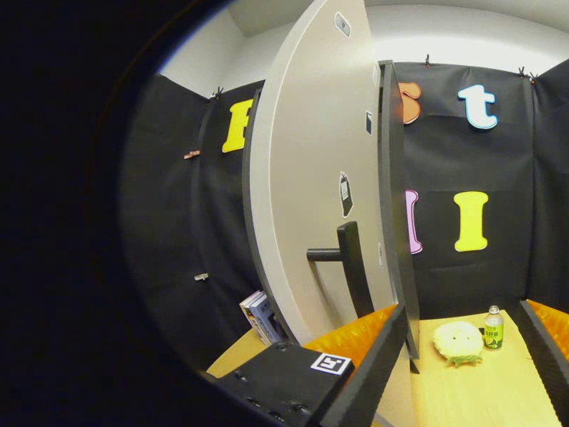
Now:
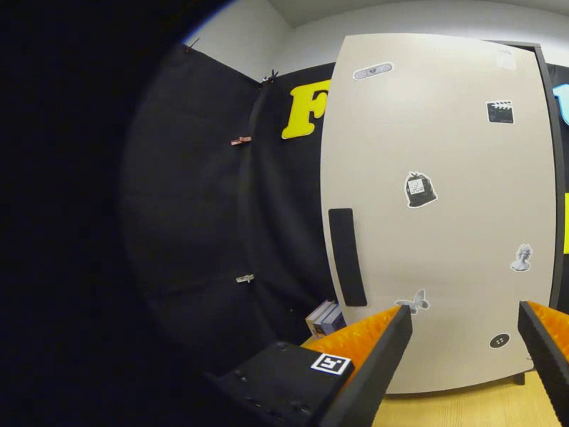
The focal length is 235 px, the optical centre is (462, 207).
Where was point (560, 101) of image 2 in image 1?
[466, 102]
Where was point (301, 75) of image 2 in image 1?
[242, 91]
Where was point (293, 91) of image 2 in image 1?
[232, 108]
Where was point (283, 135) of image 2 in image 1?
[223, 149]
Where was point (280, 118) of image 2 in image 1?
[221, 133]
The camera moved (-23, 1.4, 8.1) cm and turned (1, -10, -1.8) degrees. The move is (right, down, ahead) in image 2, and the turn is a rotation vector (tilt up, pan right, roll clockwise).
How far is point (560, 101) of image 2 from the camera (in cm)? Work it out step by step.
Match in image 1: (466, 102)
Lens distortion: too large to triangulate
Estimated depth ≈ 90.8 cm
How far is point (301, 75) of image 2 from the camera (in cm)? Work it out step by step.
Match in image 1: (242, 91)
Lens distortion: too large to triangulate
Estimated depth ≈ 71.8 cm
